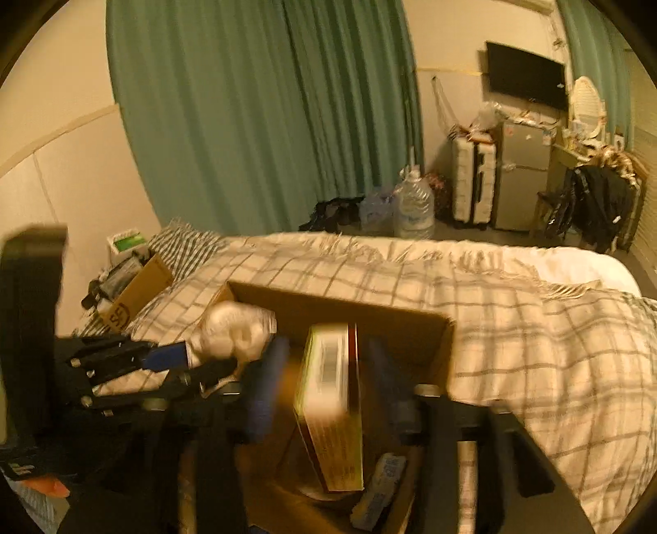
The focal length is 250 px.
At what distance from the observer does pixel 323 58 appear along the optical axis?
147.8 centimetres

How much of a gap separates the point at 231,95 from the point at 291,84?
79.5cm

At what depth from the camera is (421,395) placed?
7.5 centimetres

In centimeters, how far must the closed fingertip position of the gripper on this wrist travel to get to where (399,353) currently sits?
13.1

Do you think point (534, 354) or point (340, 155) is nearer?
point (534, 354)

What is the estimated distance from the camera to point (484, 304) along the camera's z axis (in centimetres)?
28.5

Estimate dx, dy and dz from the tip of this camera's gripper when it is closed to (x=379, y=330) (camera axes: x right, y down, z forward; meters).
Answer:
(0.043, 0.010, 0.084)

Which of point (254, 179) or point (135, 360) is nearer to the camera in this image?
point (135, 360)

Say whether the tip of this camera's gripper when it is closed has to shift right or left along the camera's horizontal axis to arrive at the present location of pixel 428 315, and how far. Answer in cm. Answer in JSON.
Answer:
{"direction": "right", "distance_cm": 7.5}

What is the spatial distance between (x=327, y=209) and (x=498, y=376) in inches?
78.76

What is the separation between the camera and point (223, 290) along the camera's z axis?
0.24 meters

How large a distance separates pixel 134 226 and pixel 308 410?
851mm

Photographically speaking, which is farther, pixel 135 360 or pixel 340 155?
pixel 340 155

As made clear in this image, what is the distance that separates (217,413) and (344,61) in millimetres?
2223

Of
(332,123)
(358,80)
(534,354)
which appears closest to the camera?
(534,354)

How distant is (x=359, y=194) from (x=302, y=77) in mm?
1177

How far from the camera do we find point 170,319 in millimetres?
348

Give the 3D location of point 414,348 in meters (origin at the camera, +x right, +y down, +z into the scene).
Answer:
(0.080, 0.067, 0.218)

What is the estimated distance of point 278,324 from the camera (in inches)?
10.74

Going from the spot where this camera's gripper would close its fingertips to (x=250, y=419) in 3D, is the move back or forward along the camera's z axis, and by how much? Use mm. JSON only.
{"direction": "back", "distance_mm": 59}

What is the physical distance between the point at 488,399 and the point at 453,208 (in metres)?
1.74

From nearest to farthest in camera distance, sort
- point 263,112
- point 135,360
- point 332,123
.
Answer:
point 135,360 → point 263,112 → point 332,123

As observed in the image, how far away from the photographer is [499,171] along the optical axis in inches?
51.15

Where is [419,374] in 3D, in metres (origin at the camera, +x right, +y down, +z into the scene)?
(0.097, 0.104, 0.243)

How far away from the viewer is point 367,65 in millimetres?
1431

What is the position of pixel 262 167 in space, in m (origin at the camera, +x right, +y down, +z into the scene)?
(-0.390, -0.645, 1.375)

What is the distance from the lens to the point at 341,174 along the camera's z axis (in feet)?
6.96
